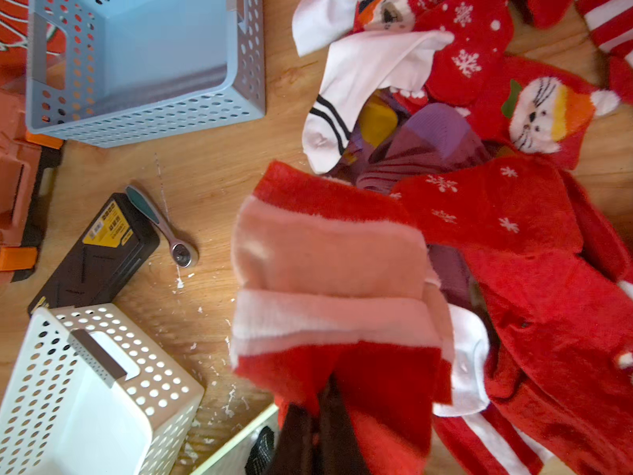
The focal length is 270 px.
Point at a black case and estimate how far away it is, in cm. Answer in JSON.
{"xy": [97, 269], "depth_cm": 36.5}
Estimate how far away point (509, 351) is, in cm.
20.0
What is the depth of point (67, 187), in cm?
42.7
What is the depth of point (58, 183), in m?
0.434
